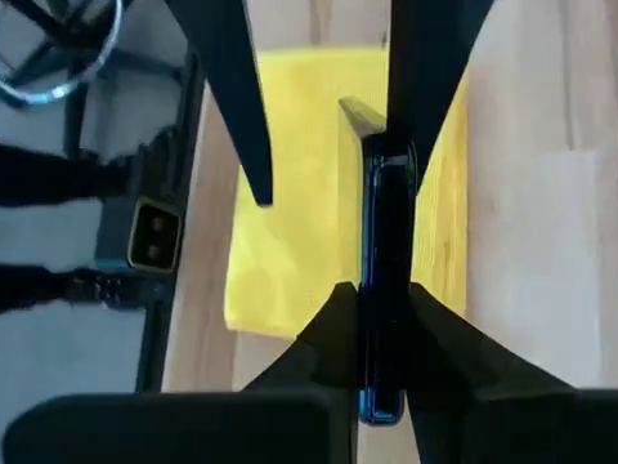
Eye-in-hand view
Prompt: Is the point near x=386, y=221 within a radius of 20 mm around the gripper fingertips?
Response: No.

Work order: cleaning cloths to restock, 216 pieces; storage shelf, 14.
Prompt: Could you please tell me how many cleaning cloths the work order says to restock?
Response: 216 pieces.

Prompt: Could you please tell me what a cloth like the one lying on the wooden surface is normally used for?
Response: Wiping and cleaning surfaces.

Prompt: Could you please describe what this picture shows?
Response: A dark gripper is holding a slim, glossy black object above a yellow cloth on a light wooden surface, with a black metal frame and cables at the left.

